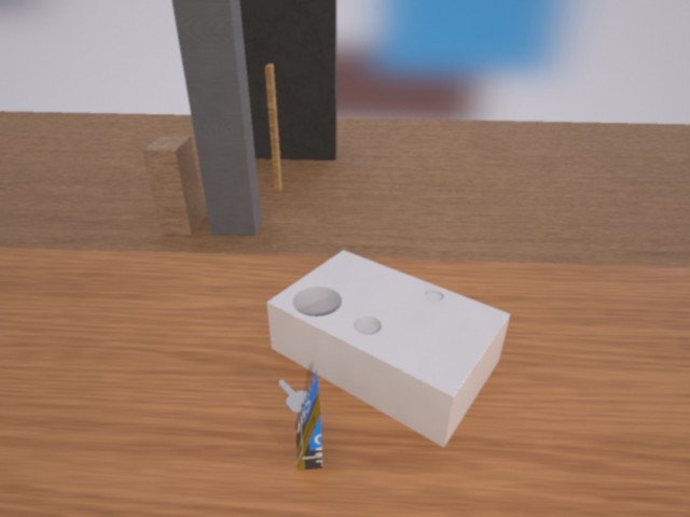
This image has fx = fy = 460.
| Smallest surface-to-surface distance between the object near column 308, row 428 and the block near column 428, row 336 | 4 centimeters |
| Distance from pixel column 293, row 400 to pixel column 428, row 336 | 13 centimeters |
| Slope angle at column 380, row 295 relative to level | 0 degrees |
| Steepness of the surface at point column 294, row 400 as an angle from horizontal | 1 degree |
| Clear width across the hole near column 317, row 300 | 5 centimeters |
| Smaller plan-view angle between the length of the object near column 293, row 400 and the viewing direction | 39 degrees |
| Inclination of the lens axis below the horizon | 32 degrees |
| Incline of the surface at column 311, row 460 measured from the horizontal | 90 degrees |
